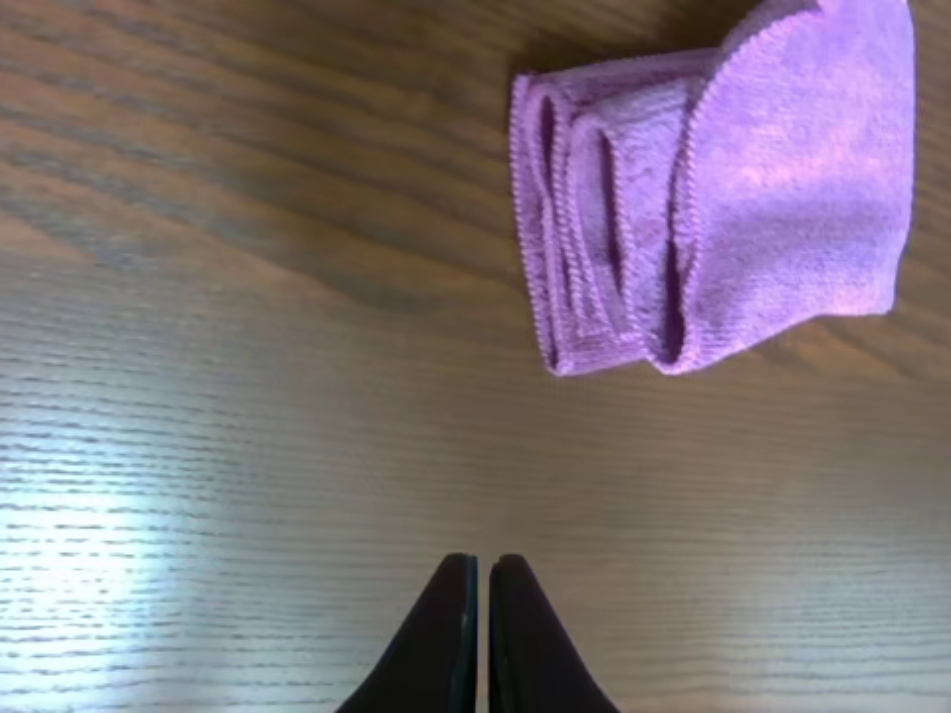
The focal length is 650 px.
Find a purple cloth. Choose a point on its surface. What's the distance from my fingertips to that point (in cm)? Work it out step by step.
Where the fingertips would meet: pixel (474, 586), depth ≈ 9.5 cm
Purple cloth: pixel (710, 161), depth ≈ 19.9 cm
Forward = object depth − fingertip depth = 19.9 − 9.5 = 10.4 cm
Right of the fingertips ≈ 7.2 cm
Down from the fingertips ≈ -9.5 cm
Total distance = √(forward² + right² + down²) = √(10.4² + 7.2² + (-9.5)²) = 15.8 cm
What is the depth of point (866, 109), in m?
0.22
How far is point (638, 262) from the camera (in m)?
0.20
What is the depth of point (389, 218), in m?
0.21
